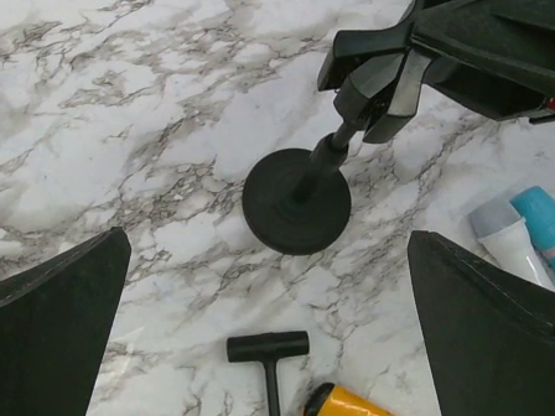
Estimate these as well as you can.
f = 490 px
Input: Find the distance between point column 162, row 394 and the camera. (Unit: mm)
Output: ~427 mm
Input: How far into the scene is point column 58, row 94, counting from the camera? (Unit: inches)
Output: ~19.3 in
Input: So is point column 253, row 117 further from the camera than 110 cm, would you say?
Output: no
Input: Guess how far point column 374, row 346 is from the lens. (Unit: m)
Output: ~0.465 m
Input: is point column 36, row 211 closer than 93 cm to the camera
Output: yes
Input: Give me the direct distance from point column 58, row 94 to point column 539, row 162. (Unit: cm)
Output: ~53.5 cm
